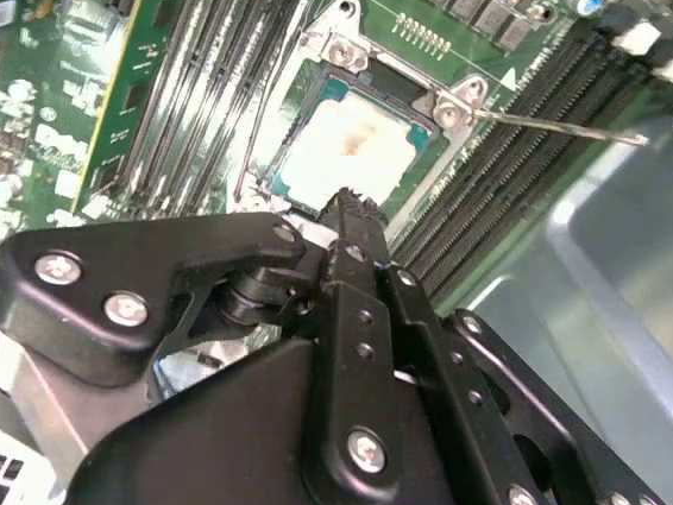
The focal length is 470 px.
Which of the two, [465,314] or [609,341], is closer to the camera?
[465,314]

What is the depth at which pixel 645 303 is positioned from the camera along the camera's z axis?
158mm

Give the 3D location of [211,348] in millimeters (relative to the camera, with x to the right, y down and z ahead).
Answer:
(-68, 52, 254)

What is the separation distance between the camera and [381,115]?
175 millimetres

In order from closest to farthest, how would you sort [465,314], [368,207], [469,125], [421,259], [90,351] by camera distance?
[90,351]
[465,314]
[368,207]
[469,125]
[421,259]

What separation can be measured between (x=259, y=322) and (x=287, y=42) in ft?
0.344

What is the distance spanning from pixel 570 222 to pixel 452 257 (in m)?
0.051

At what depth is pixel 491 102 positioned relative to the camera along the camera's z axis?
0.180 meters

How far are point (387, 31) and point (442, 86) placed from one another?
0.029 meters

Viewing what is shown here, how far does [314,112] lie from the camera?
0.173 m

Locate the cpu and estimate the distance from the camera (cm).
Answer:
(350,144), 18.0 cm

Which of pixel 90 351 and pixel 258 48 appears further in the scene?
pixel 258 48

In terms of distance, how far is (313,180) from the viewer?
7.42 inches

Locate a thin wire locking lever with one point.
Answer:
(558, 126)

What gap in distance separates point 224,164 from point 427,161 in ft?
0.270

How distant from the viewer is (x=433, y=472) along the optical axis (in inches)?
2.92

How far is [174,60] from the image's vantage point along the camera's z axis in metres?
0.164

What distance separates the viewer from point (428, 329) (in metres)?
0.102

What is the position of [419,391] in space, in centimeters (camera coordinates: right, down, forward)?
(1.6, 2.7, 9.1)
